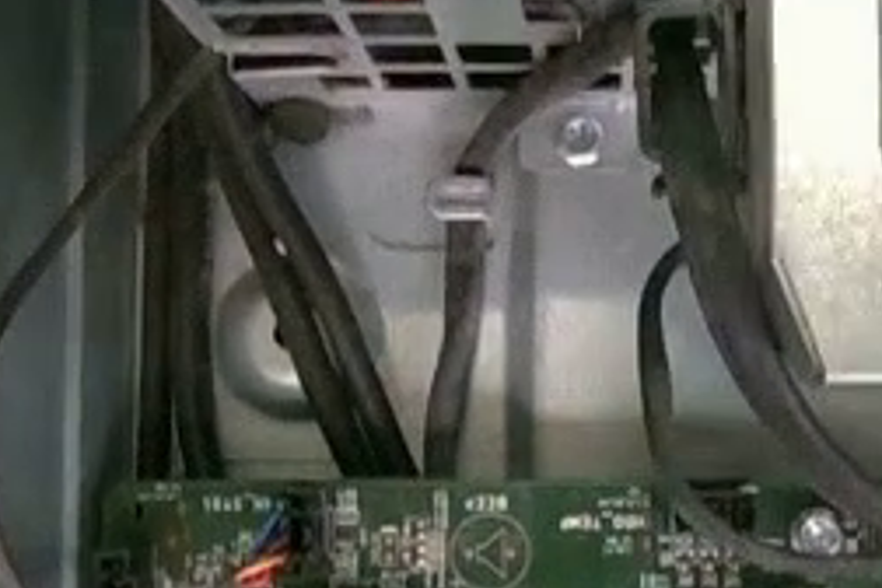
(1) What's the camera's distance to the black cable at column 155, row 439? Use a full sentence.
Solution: The distance between the lens and the black cable at column 155, row 439 is 22.6 cm.
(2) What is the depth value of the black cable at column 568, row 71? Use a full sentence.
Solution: The estimated depth of the black cable at column 568, row 71 from the camera is 19.9 cm.
